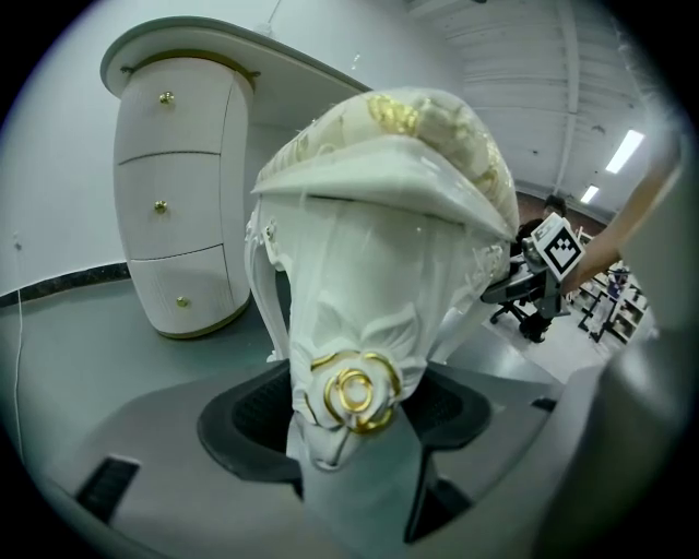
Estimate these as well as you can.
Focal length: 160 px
(1) Is the spot at (215, 190) out past 200mm from the camera?
Solution: Yes
(2) Is the distance from the camera to the spot at (489, 358) greater than the distance to the spot at (262, 359)?
Solution: Yes
(3) Work out whether the spot at (238, 256) or the spot at (222, 150) is the more distant one.
Solution: The spot at (238, 256)
